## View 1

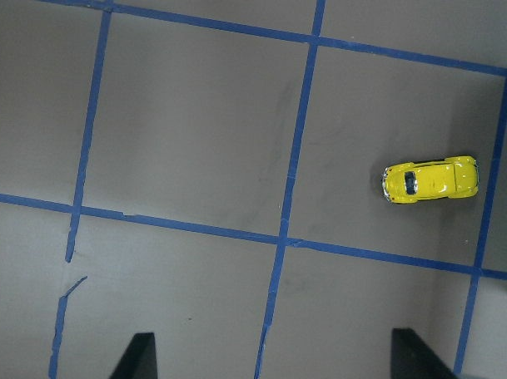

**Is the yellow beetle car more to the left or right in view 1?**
Right

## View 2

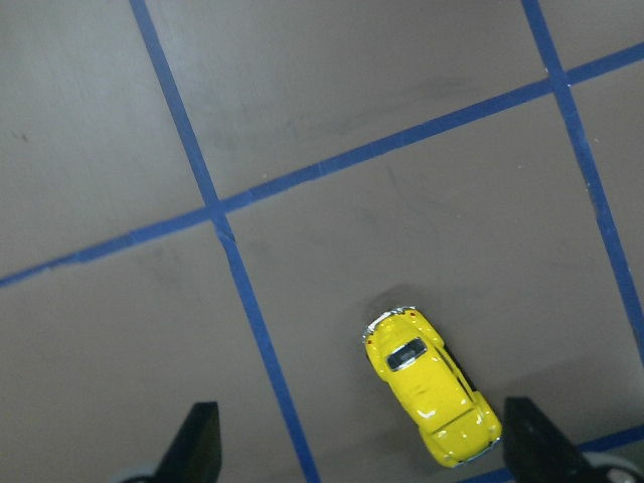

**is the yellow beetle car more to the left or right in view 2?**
Right

